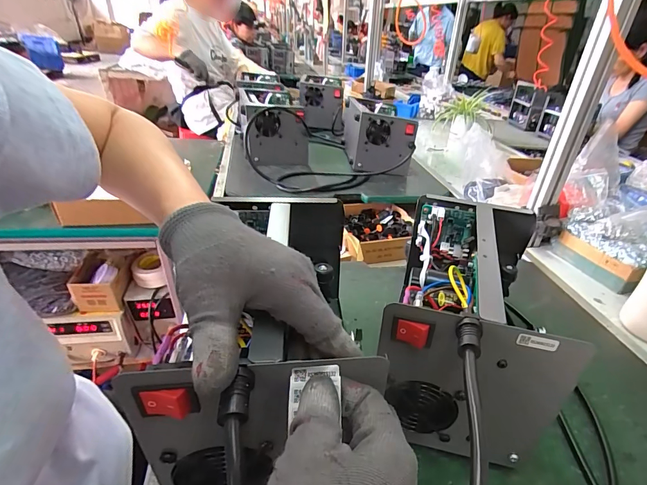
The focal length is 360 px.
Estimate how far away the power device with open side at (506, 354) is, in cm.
40.8
